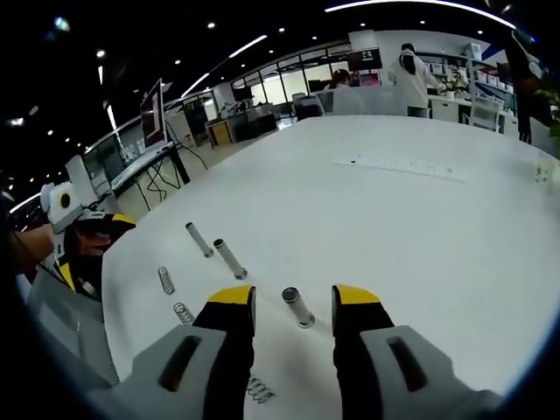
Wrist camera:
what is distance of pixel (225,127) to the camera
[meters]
4.541 m.
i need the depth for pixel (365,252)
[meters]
0.191 m.
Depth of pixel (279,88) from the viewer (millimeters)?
4795 mm.
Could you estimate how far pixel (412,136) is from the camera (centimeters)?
46.3 cm.
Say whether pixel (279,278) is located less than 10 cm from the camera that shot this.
No.
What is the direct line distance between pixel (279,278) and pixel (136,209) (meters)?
3.526 m.
